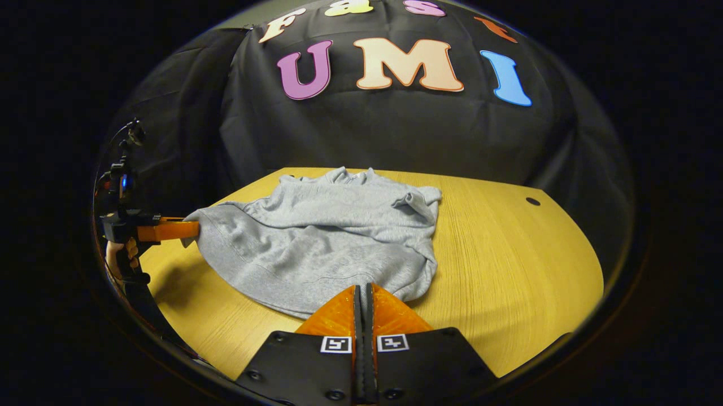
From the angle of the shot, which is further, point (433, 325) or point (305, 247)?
point (305, 247)

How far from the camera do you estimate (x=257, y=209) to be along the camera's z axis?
0.38 meters

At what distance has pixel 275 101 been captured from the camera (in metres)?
0.59

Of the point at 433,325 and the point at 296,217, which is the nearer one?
the point at 433,325

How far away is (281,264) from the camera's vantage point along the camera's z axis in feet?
0.73

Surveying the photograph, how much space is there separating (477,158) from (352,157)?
1.532 ft

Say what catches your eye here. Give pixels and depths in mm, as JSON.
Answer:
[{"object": "sweatshirt", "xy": [322, 237], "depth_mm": 295}, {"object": "table", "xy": [508, 265], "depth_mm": 200}]

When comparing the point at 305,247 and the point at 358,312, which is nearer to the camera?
the point at 358,312

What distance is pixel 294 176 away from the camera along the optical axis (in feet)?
2.15

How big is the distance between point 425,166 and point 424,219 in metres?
0.37

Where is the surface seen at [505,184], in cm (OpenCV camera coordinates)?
(54.1, -10.1, 52.3)

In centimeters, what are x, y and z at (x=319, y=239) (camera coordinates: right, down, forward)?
(-6.8, 5.7, 28.4)

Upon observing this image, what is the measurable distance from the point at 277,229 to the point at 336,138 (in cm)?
47.5

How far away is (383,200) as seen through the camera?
397 millimetres

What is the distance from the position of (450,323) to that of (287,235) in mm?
291

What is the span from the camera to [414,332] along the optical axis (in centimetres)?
7.1

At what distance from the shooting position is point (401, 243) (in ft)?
0.89

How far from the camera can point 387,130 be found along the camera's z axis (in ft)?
1.86
